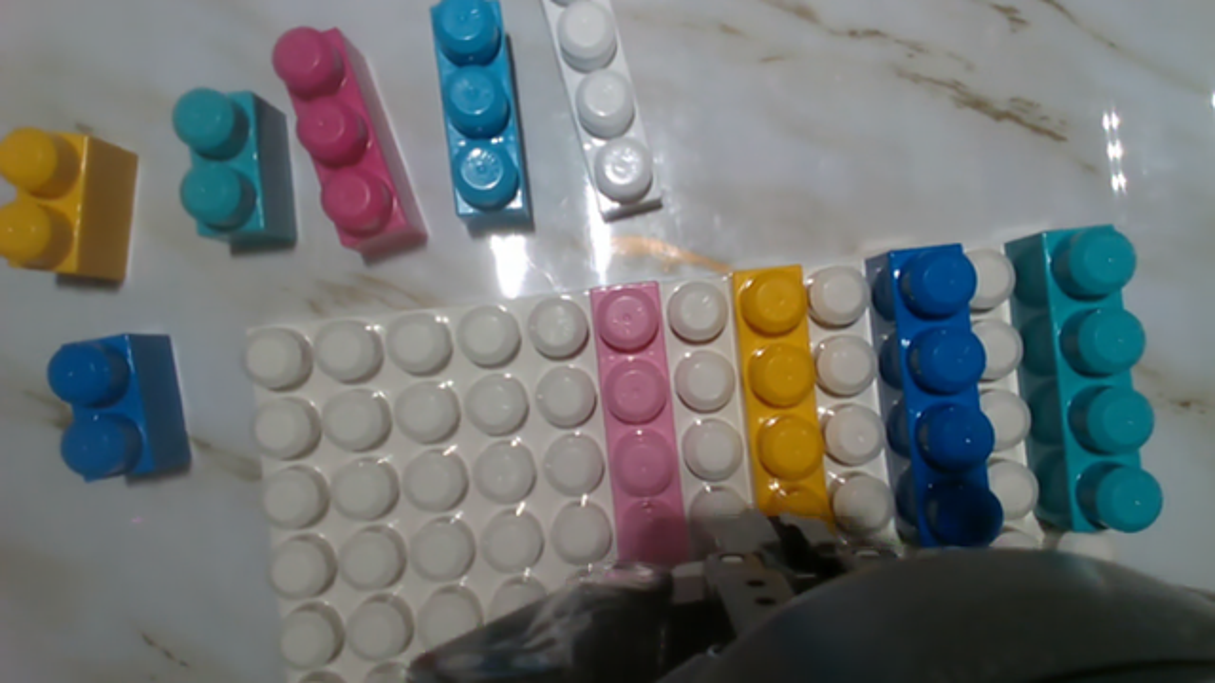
Q1. what depth is the short yellow brick at 56,200 at
A1. roughly 15.2 inches

Q2. Distance from the short teal brick at 226,162 to the short yellow brick at 56,200?
A2. roughly 3.1 inches

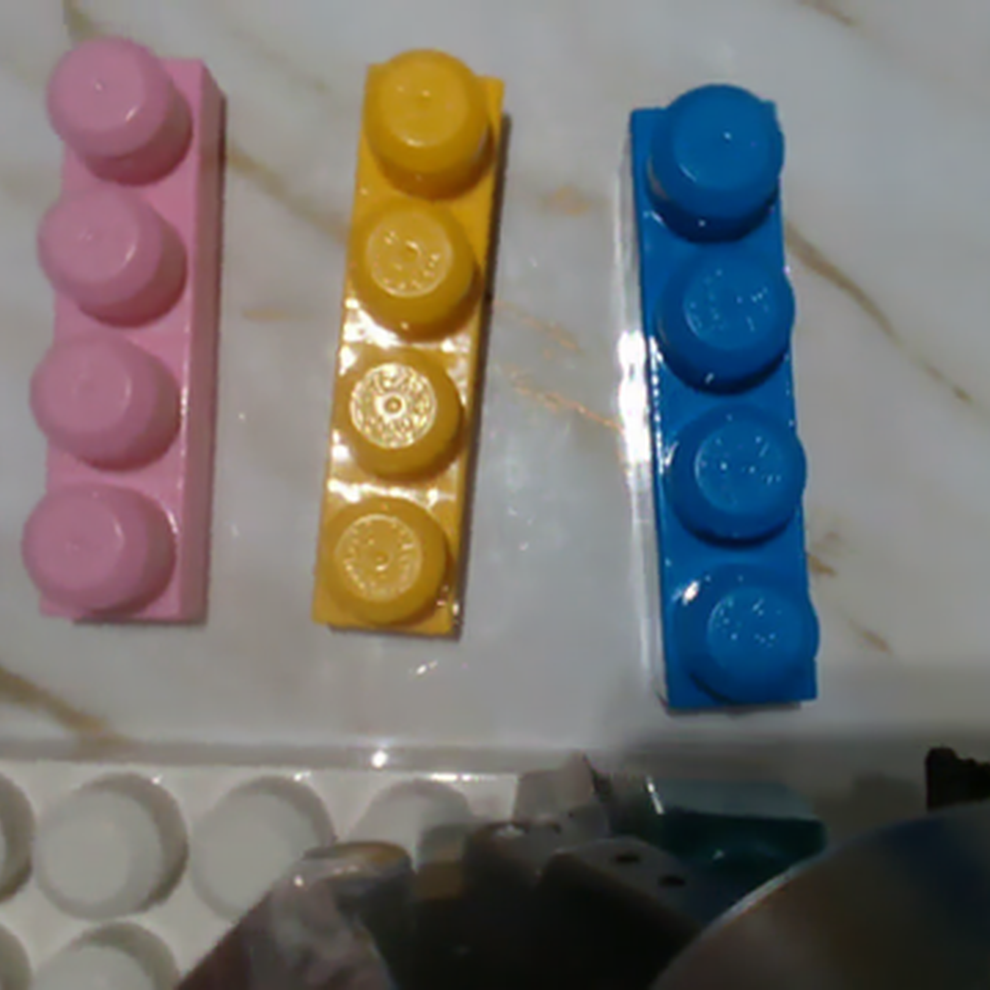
Q3. what depth is the orange-yellow brick at 394,347 at
A3. roughly 10.8 inches

Q4. Distance from the blue brick at 727,400 to the pink brick at 116,328?
A4. roughly 5.3 inches

